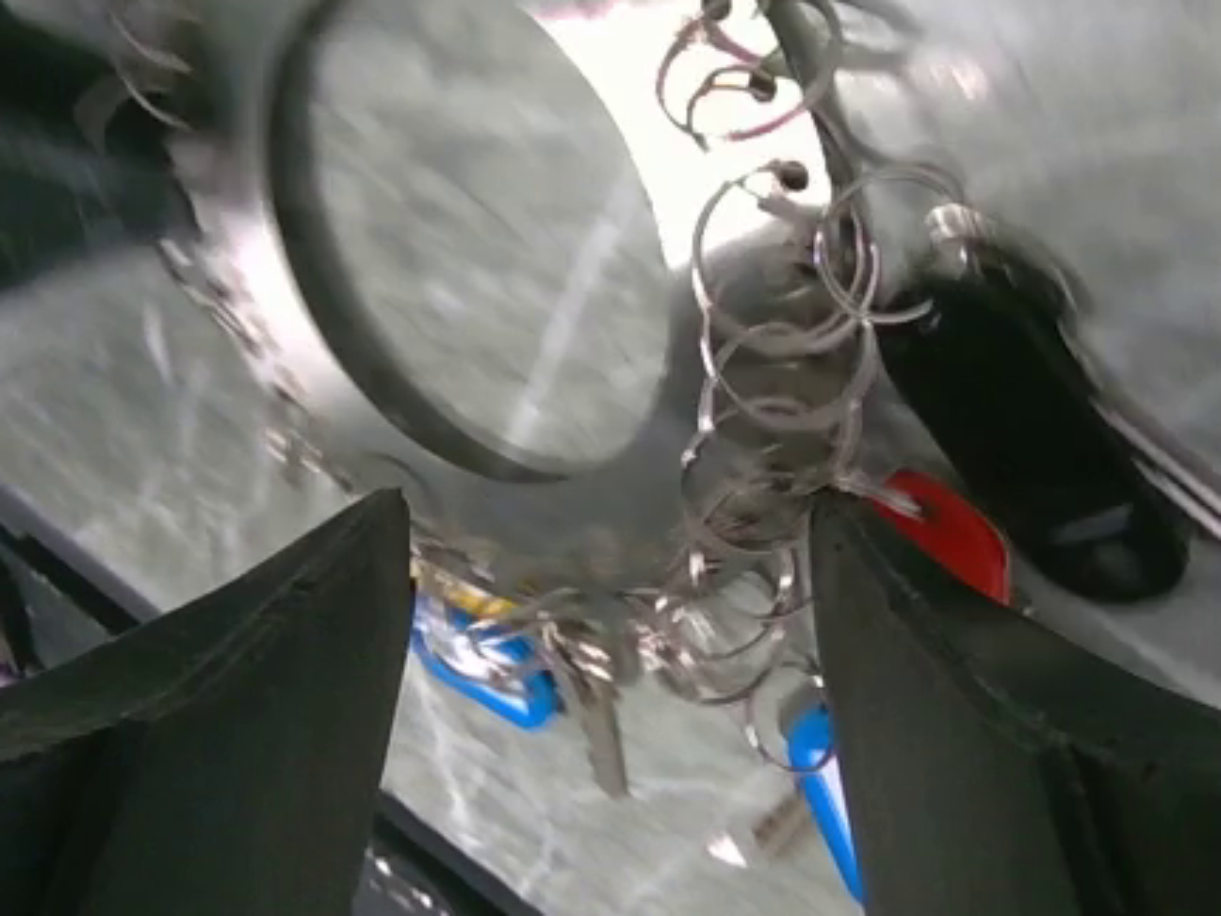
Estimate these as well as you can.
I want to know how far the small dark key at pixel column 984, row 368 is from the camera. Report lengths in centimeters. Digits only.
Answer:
13.5
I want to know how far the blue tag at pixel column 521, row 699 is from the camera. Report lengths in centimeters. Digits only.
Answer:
22.9
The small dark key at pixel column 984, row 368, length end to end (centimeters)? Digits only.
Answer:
4.6
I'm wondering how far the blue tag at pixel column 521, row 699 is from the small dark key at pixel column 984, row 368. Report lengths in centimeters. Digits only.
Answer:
13.4
